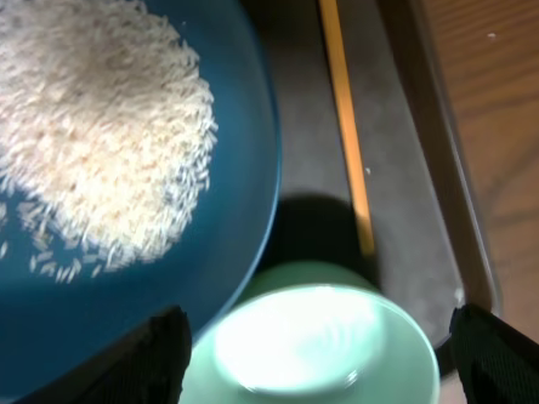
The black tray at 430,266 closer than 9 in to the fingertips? Yes
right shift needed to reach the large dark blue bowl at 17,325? No
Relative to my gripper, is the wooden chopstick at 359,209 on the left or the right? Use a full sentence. To reach the wooden chopstick at 359,209, the hand has to go right.
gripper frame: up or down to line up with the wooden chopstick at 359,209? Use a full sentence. To aim directly at the wooden chopstick at 359,209, the end effector must shift, in its own frame, down.
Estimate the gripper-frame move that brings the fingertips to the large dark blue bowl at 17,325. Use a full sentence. In the end effector's own frame, reaching the large dark blue bowl at 17,325 takes a move of 14 cm to the left, 6 cm down and 6 cm forward.
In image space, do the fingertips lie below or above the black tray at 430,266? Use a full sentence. In the image, the fingertips are below the black tray at 430,266.
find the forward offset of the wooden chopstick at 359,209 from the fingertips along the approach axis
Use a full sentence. To be level with the wooden chopstick at 359,209, the gripper must still advance 11 cm.
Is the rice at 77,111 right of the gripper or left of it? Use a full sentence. The lateral correction needed for the rice at 77,111 is to the left.
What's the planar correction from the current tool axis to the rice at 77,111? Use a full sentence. To center the rice at 77,111 on the tool axis, the gripper moves 10 cm to the left and 3 cm up.
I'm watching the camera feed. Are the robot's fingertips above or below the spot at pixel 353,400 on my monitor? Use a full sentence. In the image, the robot's fingertips are above the spot at pixel 353,400.
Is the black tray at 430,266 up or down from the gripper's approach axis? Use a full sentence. For pointing at the black tray at 430,266, the required vertical shift in the gripper frame is down.
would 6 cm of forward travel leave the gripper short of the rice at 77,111 Yes
